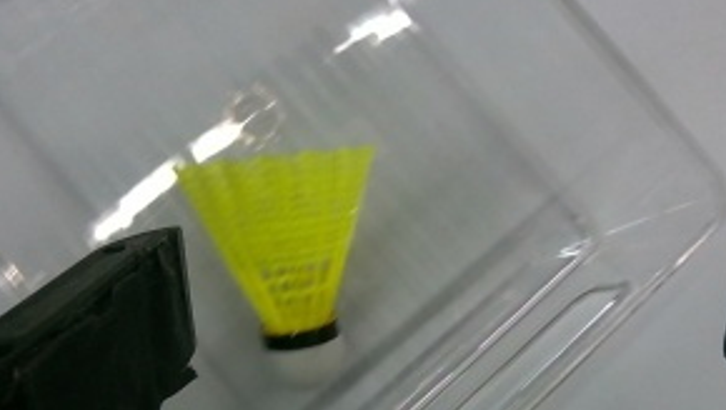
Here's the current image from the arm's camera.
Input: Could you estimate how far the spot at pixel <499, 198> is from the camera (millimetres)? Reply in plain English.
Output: Around 214 mm.
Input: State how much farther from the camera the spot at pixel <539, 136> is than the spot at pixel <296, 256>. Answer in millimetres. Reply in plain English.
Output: Around 37 mm, I think.
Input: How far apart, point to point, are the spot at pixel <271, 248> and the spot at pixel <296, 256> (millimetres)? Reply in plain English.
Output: Looks like 8 mm.
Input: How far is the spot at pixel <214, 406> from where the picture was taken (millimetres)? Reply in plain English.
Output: It's 196 mm away.
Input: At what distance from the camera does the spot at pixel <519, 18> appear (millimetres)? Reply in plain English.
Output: 227 mm from the camera.
